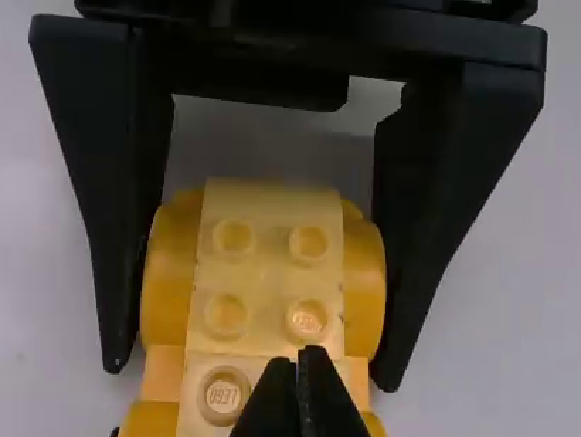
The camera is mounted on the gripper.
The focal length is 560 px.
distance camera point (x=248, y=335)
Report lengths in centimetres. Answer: roughly 11.4 centimetres
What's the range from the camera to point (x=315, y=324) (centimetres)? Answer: roughly 11.5 centimetres
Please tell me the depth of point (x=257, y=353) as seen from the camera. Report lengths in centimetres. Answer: roughly 11.3 centimetres
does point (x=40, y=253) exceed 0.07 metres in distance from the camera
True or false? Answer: true
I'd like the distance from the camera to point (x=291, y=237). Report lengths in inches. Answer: roughly 4.7 inches
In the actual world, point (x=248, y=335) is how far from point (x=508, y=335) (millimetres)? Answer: roughly 87 millimetres
